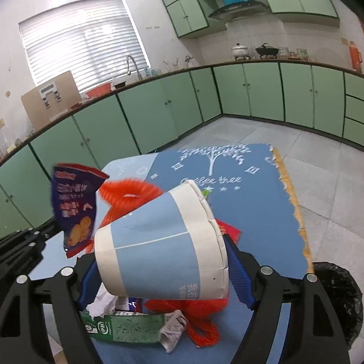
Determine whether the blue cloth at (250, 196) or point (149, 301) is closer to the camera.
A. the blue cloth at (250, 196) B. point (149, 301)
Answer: B
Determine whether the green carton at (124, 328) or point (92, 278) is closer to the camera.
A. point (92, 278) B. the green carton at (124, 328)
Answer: A
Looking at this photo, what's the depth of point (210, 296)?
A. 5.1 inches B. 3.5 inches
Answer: B
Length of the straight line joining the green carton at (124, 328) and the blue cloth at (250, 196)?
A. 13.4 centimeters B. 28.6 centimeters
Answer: B
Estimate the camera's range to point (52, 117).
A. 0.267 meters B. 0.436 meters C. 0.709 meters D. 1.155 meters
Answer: D
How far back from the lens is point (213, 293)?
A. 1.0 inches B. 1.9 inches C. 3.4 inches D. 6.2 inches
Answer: C
